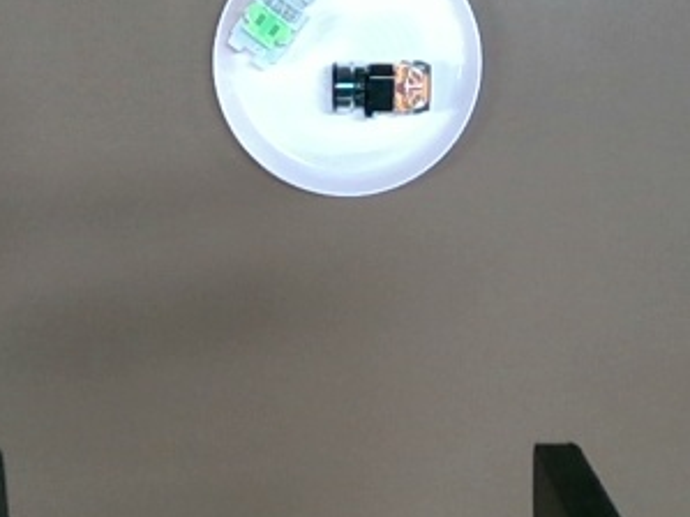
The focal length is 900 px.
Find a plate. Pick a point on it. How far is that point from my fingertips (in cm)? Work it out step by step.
Where the fingertips would meet: at (269, 462), depth ≈ 16.4 cm
Plate: at (393, 8), depth ≈ 62.5 cm
Ahead = object depth - fingertip depth = 62.5 - 16.4 = 46.1 cm
Right of the fingertips ≈ 5.6 cm
Down from the fingertips ≈ -15.0 cm
Total distance = √(ahead² + right² + down²) = √(46.1² + 5.6² + (-15.0)²) = 48.8 cm
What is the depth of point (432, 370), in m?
0.66
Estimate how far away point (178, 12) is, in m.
0.63
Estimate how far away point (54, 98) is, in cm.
64.2
